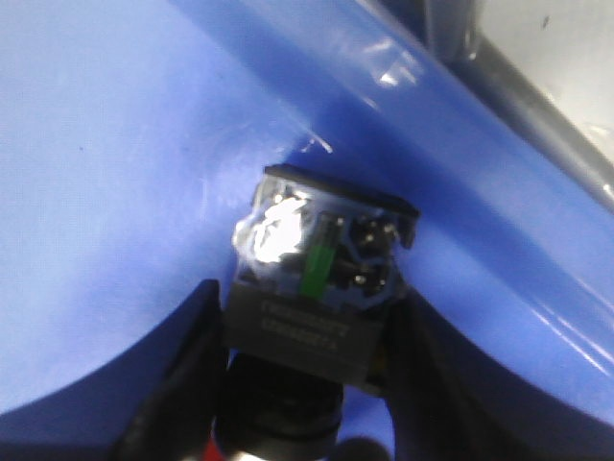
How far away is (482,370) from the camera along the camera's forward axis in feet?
0.264

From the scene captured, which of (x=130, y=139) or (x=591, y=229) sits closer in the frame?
(x=591, y=229)

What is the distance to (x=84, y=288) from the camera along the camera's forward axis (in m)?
0.132

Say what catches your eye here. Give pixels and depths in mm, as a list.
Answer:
- blue tray [115, 144]: 124 mm

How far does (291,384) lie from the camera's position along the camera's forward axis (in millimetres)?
106

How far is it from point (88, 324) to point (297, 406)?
6.7cm

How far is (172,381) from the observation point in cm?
7.6

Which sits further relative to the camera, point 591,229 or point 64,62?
point 64,62

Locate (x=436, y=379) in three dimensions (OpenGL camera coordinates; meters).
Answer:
(0.022, -0.029, -0.080)

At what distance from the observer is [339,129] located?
4.36 inches

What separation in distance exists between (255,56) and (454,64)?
4.4cm

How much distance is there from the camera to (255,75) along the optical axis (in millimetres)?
115

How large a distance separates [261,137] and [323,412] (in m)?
0.067

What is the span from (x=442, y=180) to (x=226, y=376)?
2.65 inches

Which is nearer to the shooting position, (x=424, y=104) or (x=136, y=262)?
(x=424, y=104)

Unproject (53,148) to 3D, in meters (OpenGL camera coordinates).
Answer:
(-0.068, 0.016, -0.127)

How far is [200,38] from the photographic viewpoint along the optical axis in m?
0.117

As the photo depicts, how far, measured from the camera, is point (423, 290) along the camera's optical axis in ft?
0.393
